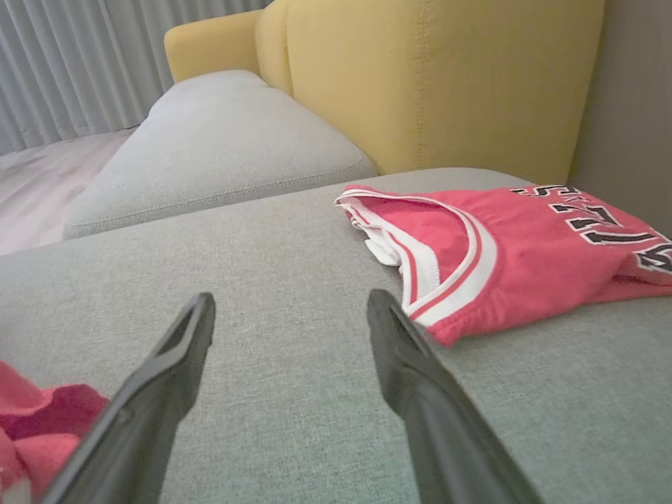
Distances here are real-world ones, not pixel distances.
dist the spot at pixel (53, 2) to the spot at pixel (489, 103)? No need to be exact.

3618 mm

Along the viewing direction, how far away is the spot at pixel (489, 103)? No need to be exact.

594 mm

distance camera the spot at pixel (53, 2)
No need to be exact.

2688 mm

Find the distance between the spot at pixel (136, 83) and the camera. No need to be exact.

3100 mm

Find the distance between the spot at pixel (267, 29) and the camera. No need to be exact.

1797 mm

